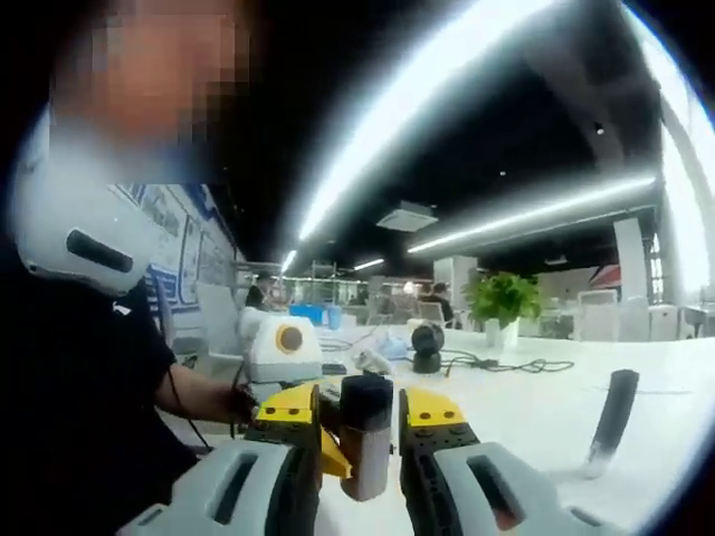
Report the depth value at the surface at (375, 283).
208.6 in
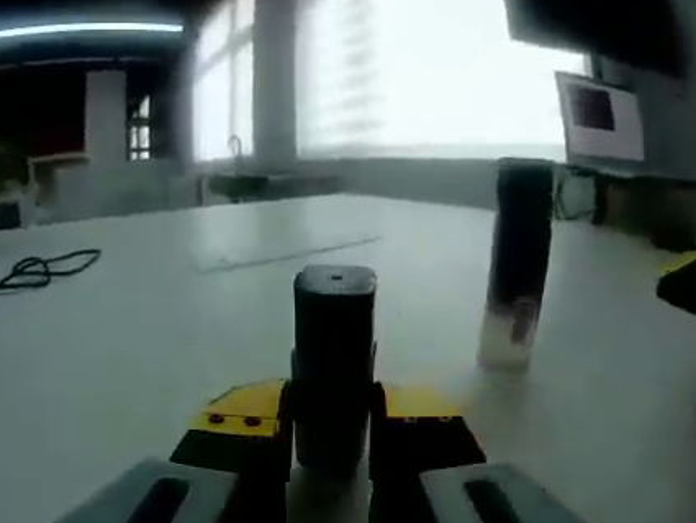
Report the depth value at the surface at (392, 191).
63.7 in
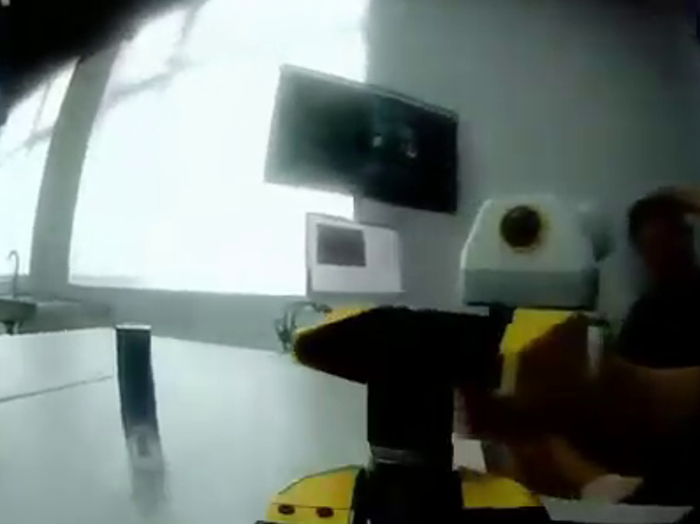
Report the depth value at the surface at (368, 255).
44.9 in
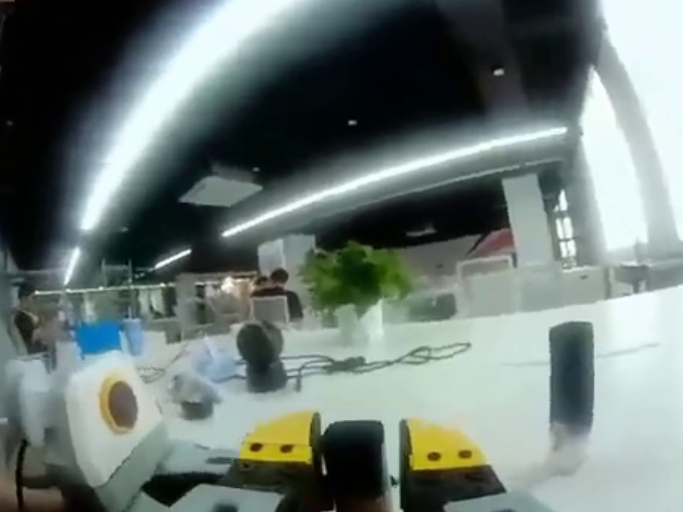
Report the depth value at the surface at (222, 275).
194.7 in
